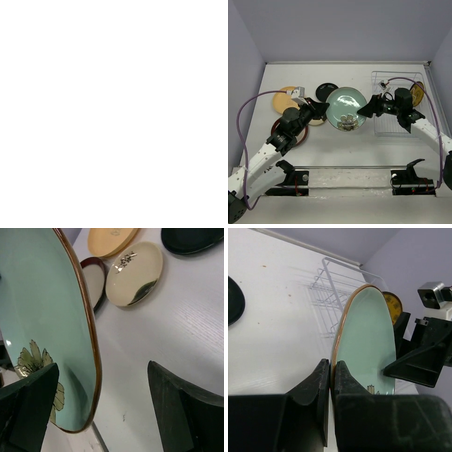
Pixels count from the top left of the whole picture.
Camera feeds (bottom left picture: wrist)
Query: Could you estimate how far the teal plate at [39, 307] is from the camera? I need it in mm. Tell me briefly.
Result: Close to 159 mm.
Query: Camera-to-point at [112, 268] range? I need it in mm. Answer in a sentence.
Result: I'd say 462 mm.
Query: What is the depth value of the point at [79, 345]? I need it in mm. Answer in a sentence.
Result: The depth is 120 mm.
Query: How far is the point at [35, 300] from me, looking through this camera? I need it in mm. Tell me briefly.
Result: 160 mm.
